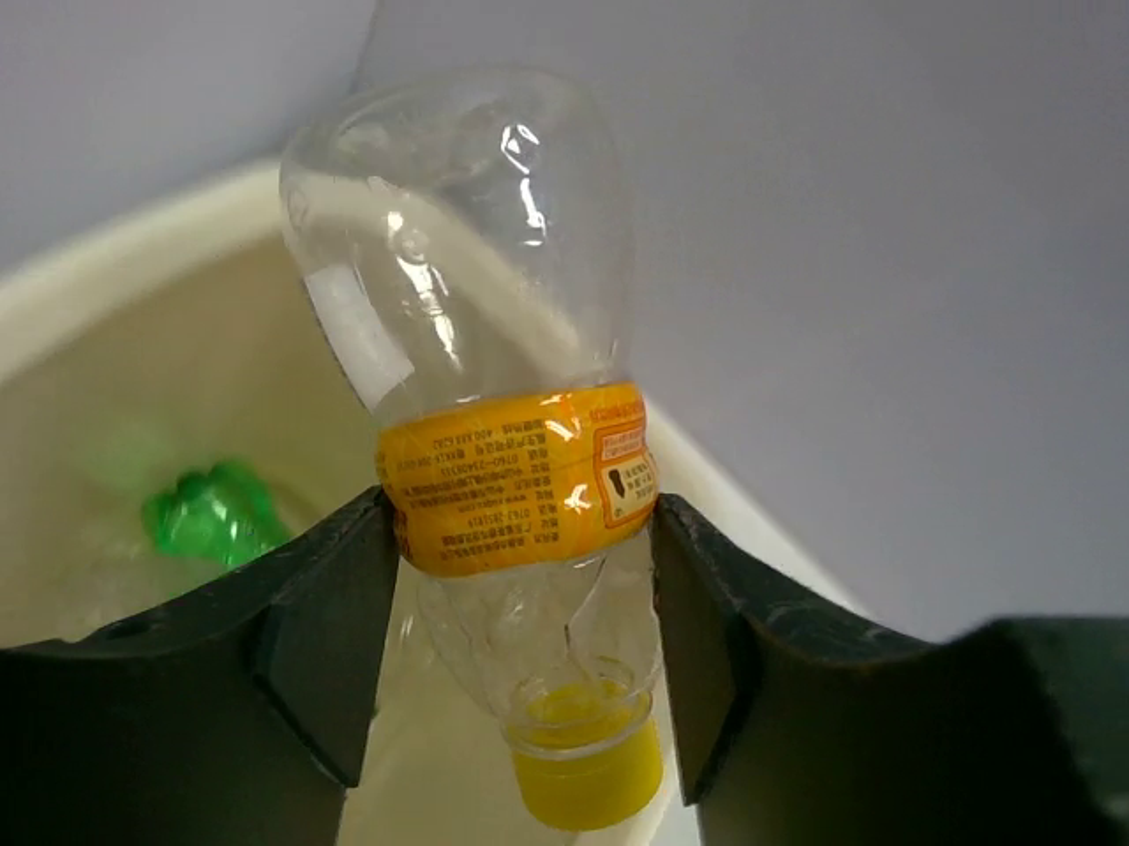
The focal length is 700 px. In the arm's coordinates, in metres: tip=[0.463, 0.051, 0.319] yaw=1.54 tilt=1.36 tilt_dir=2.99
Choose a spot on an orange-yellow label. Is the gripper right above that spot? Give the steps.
Orange-yellow label: at (526, 480)
Where the gripper would land: (526, 507)
Gap right in the image ≈ -0.015 m
Gap up in the image ≈ -0.006 m (as if seen from straight overhead; perspective puts the point's pixel above the landing spot)
Image right, in the arm's axes = (cos(yaw), sin(yaw)) = (cos(1.54), sin(1.54)) = (0.031, 1.000)
Image up, in the arm's axes = (-sin(yaw), cos(yaw)) = (-1.000, 0.031)
Move = gap right × image right + gap up × image up = -0.015 × (0.031, 1.000) + (-0.006) × (-1.000, 0.031) = (0.006, -0.015) m
Target = tip + move = (0.463, 0.051) + (0.006, -0.015) = (0.469, 0.036) m
Distance to move = √(0.006² + (-0.015)²) = 0.016 m
Lined up (within 0.02 m)? 0.016 < 0.02, so yes
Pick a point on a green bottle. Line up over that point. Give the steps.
Green bottle: at (217, 515)
Where the gripper would land: (526, 507)
Gap right in the image ≈ -0.048 m
Gap up in the image ≈ 0.049 m
Image right, in the arm's axes = (cos(yaw), sin(yaw)) = (cos(1.54), sin(1.54)) = (0.031, 1.000)
Image up, in the arm's axes = (-sin(yaw), cos(yaw)) = (-1.000, 0.031)
Move = gap right × image right + gap up × image up = -0.048 × (0.031, 1.000) + 0.049 × (-1.000, 0.031) = (-0.050, -0.046) m
Target = tip + move = (0.463, 0.051) + (-0.050, -0.046) = (0.413, 0.005) m
Distance to move = √((-0.050)² + (-0.046)²) = 0.068 m
Lined up to begin with (within 0.02 m)? 0.068 ≥ 0.02, so no
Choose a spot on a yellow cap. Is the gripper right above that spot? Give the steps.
Yellow cap: at (590, 774)
Where the gripper would land: (526, 507)
Gap right in the image ≈ 0.017 m
Gap up in the image ≈ -0.053 m
Image right, in the arm's axes = (cos(yaw), sin(yaw)) = (cos(1.54), sin(1.54)) = (0.031, 1.000)
Image up, in the arm's axes = (-sin(yaw), cos(yaw)) = (-1.000, 0.031)
Move = gap right × image right + gap up × image up = 0.017 × (0.031, 1.000) + (-0.053) × (-1.000, 0.031) = (0.054, 0.015) m
Target = tip + move = (0.463, 0.051) + (0.054, 0.015) = (0.517, 0.066) m
Distance to move = √(0.054² + 0.015²) = 0.056 m
Lined up (within 0.02 m)? 0.056 ≥ 0.02, so no
